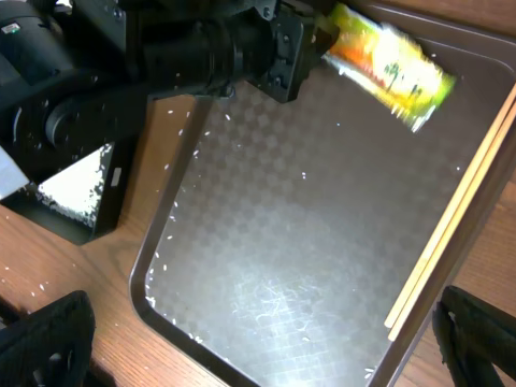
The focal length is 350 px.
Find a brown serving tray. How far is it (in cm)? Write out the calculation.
Location: (305, 199)
Opposite edges: (194, 112), (463, 261)
Size in pixels = sqrt((463 - 194)^2 + (261 - 112)^2) = 308 px
Actual size: about 30.8 cm
Distance from the camera = focal length * actual size / size in pixels = 350 * 30.8 / 308 = 35.0 cm
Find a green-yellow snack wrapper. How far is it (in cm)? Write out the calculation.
Location: (374, 55)
Opposite edges: (333, 22), (437, 105)
Size in pixels = sqrt((437 - 333)^2 + (105 - 22)^2) = 133 px
Actual size: about 12.2 cm
Distance from the camera = focal length * actual size / size in pixels = 350 * 12.2 / 133 = 32.1 cm
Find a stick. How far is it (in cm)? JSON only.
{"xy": [482, 151], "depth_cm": 29.6}
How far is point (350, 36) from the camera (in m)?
0.32
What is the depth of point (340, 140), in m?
0.34
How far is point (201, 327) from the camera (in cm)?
40.2
